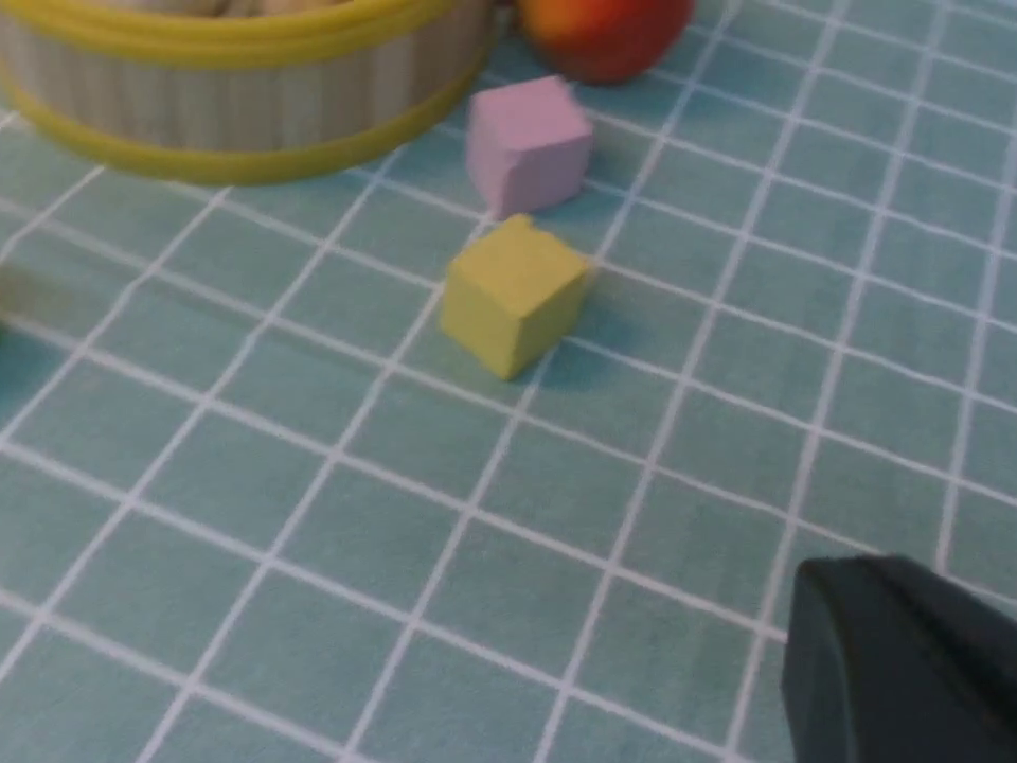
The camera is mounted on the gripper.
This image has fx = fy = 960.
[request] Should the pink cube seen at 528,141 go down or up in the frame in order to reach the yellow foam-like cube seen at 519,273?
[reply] Down
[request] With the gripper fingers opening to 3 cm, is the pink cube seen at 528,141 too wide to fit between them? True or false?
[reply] True
